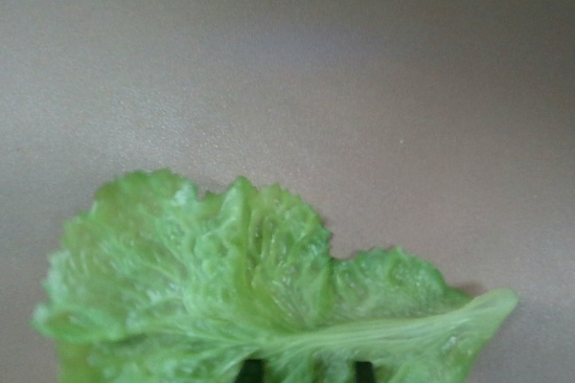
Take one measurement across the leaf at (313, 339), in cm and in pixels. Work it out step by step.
True size ≈ 15.4 cm
Opposite edges: (47, 297), (470, 365)
Size in pixels = √((470 - 47)² + (365 - 297)²) = 428 px
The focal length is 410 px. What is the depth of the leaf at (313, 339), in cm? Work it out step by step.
Depth = focal length × true size / size in pixels = 410 × 15.4 / 428 = 14.8 cm
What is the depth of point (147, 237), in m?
0.146
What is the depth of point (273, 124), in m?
0.164
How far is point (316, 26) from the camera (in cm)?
16.5
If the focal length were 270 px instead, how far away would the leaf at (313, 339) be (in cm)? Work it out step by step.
Depth = focal length × true size / size in pixels = 270 × 15.4 / 428 = 9.7 cm
